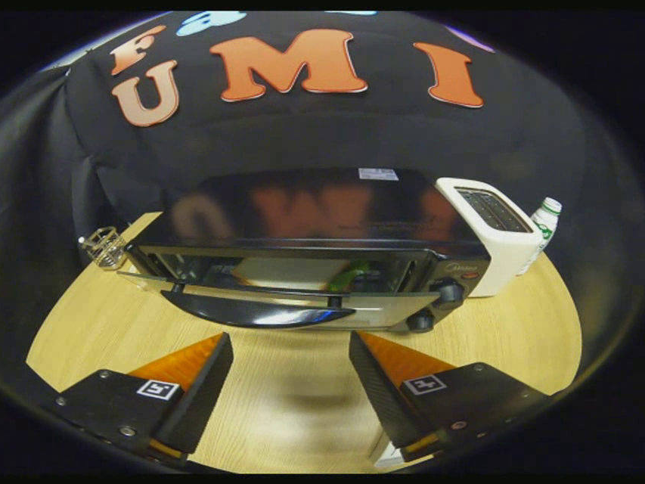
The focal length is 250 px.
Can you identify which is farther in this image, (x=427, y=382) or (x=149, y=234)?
(x=149, y=234)

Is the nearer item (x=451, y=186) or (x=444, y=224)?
(x=444, y=224)

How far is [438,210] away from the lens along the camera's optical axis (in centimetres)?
23.4

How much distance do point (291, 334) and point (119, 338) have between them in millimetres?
322

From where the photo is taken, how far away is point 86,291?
0.384m

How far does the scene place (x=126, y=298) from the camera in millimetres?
371

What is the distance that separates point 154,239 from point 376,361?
0.237 metres

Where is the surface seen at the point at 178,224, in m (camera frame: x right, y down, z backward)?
(-0.155, -0.024, -0.236)

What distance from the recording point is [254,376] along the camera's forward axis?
0.269 m

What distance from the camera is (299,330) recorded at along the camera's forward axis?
318 millimetres

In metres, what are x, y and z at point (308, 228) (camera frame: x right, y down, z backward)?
(-0.011, -0.014, -0.213)

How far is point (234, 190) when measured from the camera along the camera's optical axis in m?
0.302

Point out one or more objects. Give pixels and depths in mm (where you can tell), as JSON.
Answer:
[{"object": "wire rack", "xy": [105, 246]}, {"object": "black toaster oven", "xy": [313, 219], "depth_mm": 224}, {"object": "white pop-up toaster", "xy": [498, 231]}, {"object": "small white bottle", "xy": [542, 223]}]

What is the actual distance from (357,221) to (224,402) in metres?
0.302

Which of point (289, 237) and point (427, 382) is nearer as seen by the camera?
point (427, 382)

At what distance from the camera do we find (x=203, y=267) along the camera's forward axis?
1.083ft

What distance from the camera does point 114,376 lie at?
2.27 inches

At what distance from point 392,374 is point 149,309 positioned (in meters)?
0.435
